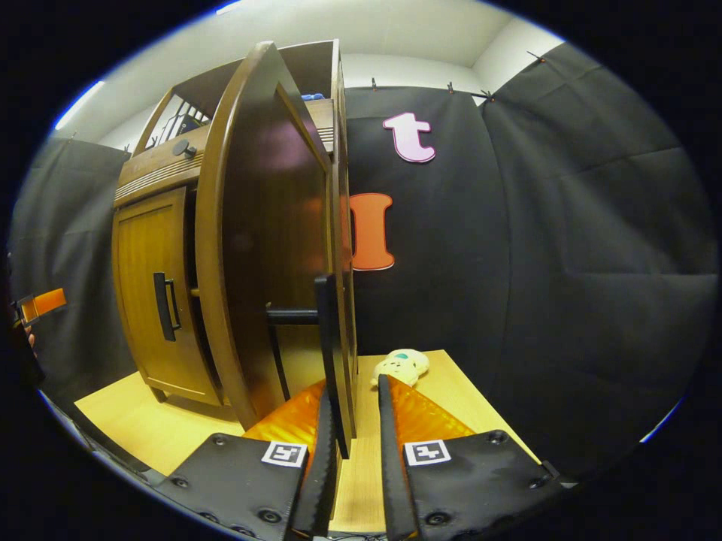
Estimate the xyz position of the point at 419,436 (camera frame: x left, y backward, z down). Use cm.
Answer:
(-2.3, -7.1, 7.3)

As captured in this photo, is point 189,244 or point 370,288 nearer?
point 189,244

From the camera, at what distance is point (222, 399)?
1.311 feet

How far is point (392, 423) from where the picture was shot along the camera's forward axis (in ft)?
0.268

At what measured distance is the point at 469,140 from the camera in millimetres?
829

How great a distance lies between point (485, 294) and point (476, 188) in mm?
485

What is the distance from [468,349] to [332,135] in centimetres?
96.6

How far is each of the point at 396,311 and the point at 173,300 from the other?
75.8cm

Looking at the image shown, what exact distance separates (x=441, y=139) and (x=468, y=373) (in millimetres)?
1153

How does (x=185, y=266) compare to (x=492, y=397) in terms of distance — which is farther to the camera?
(x=492, y=397)

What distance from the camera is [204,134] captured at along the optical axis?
332mm

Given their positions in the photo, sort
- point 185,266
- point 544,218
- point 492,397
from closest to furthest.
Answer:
point 185,266 < point 544,218 < point 492,397

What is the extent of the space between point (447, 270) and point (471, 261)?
0.357 ft

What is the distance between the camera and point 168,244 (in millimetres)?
356

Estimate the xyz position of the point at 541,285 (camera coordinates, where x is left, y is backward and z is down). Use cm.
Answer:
(-65.2, -68.7, 5.8)

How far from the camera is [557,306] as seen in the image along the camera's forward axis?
24.10 inches

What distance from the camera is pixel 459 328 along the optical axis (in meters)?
0.890

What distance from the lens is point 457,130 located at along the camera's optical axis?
832mm

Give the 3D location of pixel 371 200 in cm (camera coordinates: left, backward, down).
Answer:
(-3.9, -87.6, -30.2)

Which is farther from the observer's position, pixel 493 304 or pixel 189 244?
pixel 493 304

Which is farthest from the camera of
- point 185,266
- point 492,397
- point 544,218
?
point 492,397

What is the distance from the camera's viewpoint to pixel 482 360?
0.873 meters

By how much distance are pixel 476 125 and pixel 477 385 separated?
1.355 m
